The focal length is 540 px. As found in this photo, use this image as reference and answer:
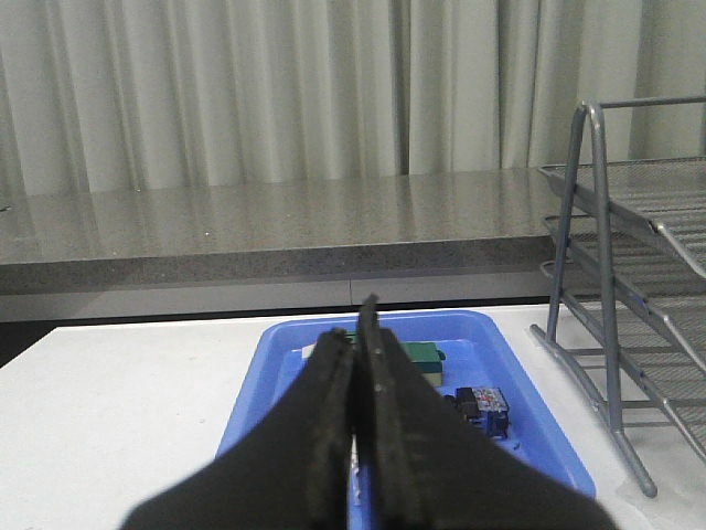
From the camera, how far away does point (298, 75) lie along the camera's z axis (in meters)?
1.355

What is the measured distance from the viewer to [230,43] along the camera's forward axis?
1.325m

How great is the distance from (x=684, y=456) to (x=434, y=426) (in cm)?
45.1

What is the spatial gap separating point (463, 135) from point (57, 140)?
1013mm

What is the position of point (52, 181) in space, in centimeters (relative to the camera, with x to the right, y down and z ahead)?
(-75.8, -14.8, 137.2)

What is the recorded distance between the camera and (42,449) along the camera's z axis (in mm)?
489

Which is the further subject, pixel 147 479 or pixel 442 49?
pixel 442 49

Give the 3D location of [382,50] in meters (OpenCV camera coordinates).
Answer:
(0.069, -0.461, 1.317)

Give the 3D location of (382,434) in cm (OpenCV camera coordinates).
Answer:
(0.4, 2.8, 7.8)

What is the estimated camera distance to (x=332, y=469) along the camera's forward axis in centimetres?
7.6

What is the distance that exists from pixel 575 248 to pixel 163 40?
1.139 m

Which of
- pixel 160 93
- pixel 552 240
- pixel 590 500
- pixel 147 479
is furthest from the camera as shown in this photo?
pixel 160 93

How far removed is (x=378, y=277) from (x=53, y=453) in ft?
1.369

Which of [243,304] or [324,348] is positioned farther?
[243,304]

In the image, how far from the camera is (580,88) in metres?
1.339

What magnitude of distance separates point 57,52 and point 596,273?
1.342m

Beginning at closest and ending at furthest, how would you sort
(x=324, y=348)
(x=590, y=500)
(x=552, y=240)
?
(x=590, y=500) < (x=324, y=348) < (x=552, y=240)

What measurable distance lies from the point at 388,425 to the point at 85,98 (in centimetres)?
144.0

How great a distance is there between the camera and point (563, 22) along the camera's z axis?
4.226ft

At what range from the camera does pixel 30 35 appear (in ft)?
4.247

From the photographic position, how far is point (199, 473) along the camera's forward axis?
0.068 meters

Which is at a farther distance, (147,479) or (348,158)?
(348,158)

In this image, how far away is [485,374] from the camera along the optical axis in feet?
1.807
